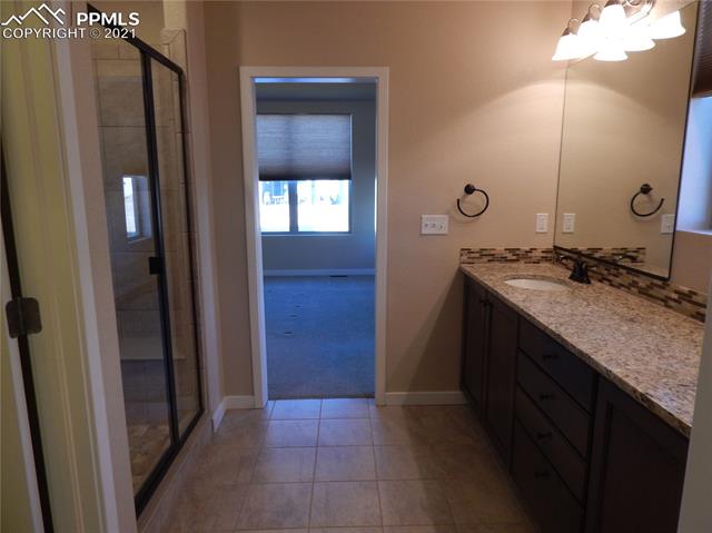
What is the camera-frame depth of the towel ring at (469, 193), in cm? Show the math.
Opposite edges: (482, 188), (465, 217)
Real span parallel to the image plane: about 19.9 cm
Span in the image = sqrt((482 - 465)^2 + (217 - 188)^2) = 34 px
Focal length: about 470 px
Distance = focal length * real span / span in the image = 470 * 19.9 / 34 = 275.1 cm
